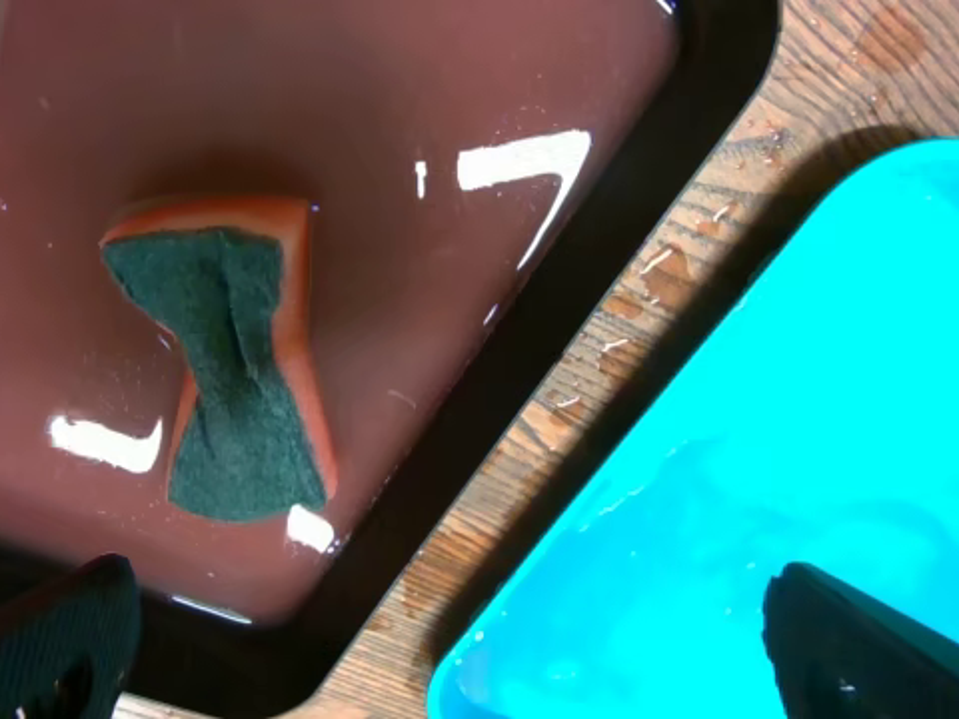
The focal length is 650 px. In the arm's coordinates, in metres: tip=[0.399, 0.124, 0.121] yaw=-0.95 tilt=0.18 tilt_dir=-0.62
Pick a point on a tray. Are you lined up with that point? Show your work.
Tray: pixel (812, 400)
Spot straight below the gripper: (387, 319)
Error right in the picture ≈ 0.159 m
Error up in the picture ≈ -0.040 m
Picture right, in the arm's axes = (cos(yaw), sin(yaw)) = (cos(-0.95), sin(-0.95)) = (0.582, -0.813)
Picture up, in the arm's axes = (-sin(yaw), cos(yaw)) = (0.813, 0.582)
Move = error right × picture right + error up × picture up = 0.159 × (0.582, -0.813) + (-0.040) × (0.813, 0.582) = (0.060, -0.153) m
New position = tip + move = (0.399, 0.124) + (0.060, -0.153) = (0.459, -0.029) m
Distance to move = √(0.060² + (-0.153)²) = 0.164 m
Lined up (within 0.02 m)? 0.164 ≥ 0.02, so no
